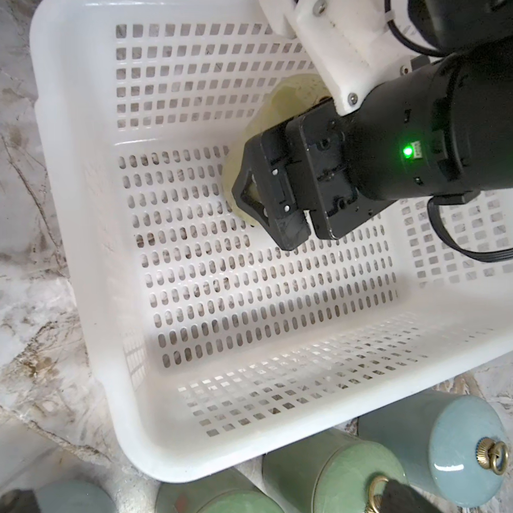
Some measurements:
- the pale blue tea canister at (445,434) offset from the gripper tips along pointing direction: 0.134 meters
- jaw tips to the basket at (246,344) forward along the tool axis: 0.204 meters
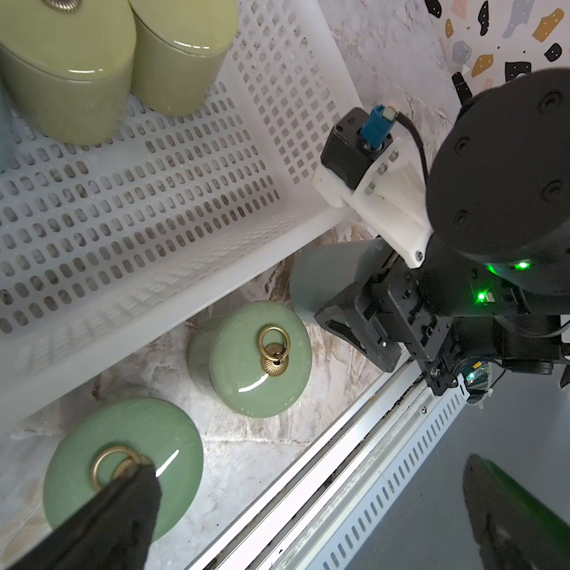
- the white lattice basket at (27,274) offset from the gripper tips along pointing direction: 0.147 meters
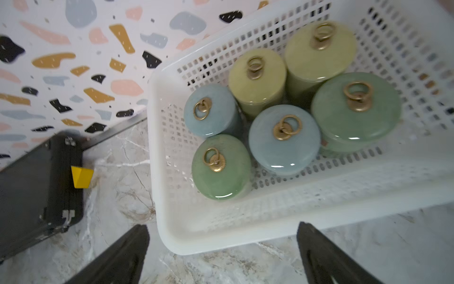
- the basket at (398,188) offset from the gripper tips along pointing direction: 0.046 meters
